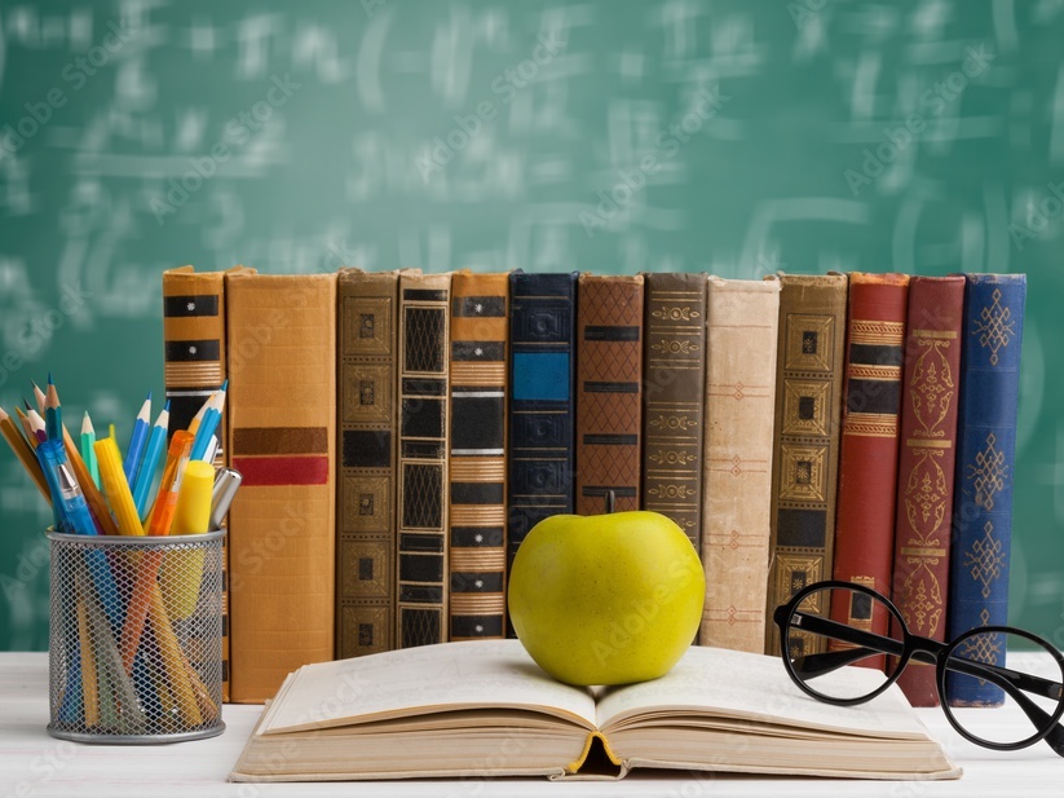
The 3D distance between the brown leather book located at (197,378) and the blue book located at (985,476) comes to 38.9cm.
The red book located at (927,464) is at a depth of 97.1cm.
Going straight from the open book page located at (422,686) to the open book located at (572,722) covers 7.3cm.
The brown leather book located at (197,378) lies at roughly 96.0cm from the camera.
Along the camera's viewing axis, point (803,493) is 98.1cm out.
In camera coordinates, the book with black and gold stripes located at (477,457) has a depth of 97.7cm.
